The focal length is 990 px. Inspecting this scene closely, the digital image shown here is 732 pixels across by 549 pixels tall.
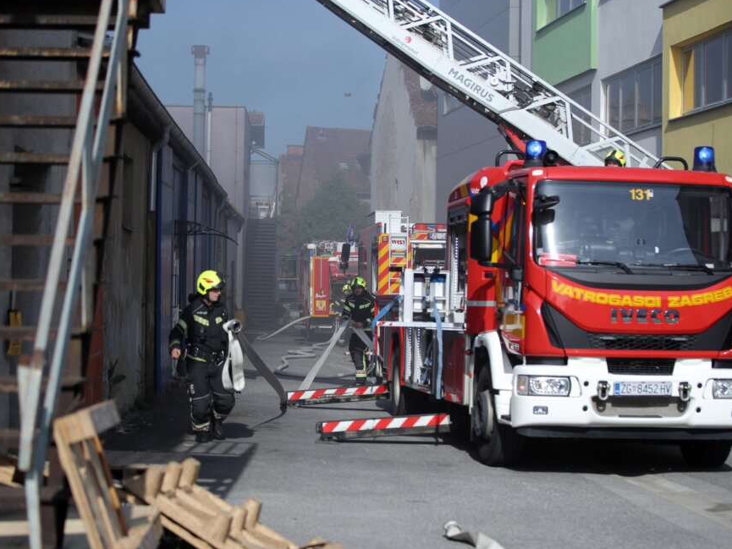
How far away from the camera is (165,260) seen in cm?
1661

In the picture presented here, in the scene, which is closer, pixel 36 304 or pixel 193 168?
pixel 36 304

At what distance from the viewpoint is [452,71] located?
1411 centimetres

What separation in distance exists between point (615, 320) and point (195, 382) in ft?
14.5

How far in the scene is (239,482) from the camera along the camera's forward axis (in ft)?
26.4

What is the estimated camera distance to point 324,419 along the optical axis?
41.6 ft

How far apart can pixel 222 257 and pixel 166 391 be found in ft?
48.8

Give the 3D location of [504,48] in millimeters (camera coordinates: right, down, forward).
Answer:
(3834, -6246, 27515)

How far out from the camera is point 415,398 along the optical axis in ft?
42.1

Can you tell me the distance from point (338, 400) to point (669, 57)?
9.07 metres

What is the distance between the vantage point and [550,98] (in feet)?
46.7

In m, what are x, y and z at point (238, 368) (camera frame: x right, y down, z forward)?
(-1.35, 0.99, 10.43)

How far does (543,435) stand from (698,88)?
36.6 feet

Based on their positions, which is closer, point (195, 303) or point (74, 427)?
point (74, 427)

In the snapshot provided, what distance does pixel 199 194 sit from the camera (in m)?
22.9

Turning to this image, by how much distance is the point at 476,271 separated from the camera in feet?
33.1

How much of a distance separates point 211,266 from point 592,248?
63.1ft

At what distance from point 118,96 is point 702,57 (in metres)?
14.1

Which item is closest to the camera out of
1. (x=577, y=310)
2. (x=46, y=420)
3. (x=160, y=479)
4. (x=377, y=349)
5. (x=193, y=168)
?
(x=46, y=420)

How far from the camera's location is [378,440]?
10.8 metres

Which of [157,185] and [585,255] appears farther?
[157,185]

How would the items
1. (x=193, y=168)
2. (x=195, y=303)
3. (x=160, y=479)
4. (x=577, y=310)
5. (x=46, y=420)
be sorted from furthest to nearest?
1. (x=193, y=168)
2. (x=195, y=303)
3. (x=577, y=310)
4. (x=160, y=479)
5. (x=46, y=420)

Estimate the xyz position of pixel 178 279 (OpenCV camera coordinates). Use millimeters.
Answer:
(-3605, 97, 18936)
